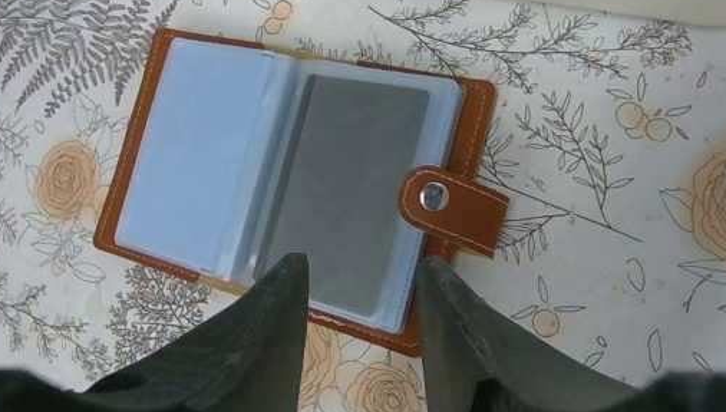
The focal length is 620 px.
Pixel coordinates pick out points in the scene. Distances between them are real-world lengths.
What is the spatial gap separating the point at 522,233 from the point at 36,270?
228 millimetres

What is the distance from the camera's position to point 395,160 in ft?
0.743

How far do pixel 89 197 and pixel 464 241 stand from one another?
186 millimetres

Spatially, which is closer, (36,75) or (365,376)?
(365,376)

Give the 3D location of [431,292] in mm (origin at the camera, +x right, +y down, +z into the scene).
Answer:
(13, 16, 117)

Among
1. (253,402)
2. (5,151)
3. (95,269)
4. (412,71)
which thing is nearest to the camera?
(253,402)

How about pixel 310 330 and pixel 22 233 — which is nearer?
pixel 310 330

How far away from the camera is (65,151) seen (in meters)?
0.303

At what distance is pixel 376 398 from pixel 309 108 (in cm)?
11.3

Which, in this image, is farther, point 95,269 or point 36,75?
point 36,75

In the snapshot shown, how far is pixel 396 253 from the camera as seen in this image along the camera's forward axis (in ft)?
0.724

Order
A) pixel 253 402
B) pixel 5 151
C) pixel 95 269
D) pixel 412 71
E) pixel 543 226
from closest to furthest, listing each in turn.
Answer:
1. pixel 253 402
2. pixel 543 226
3. pixel 412 71
4. pixel 95 269
5. pixel 5 151

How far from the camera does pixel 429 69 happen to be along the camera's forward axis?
0.791ft

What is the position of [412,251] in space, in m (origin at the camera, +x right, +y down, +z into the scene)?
(0.017, 0.016, 0.219)

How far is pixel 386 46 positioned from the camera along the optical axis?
0.818 ft

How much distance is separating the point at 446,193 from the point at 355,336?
2.64 inches

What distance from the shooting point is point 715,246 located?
0.197 m

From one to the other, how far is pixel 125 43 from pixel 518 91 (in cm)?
19.1

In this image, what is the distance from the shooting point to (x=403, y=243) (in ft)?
0.723

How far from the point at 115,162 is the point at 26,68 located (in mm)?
86

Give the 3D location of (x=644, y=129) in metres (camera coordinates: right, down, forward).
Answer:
(0.096, -0.026, 0.209)

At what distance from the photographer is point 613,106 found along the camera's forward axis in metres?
0.214

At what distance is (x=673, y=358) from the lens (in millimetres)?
197
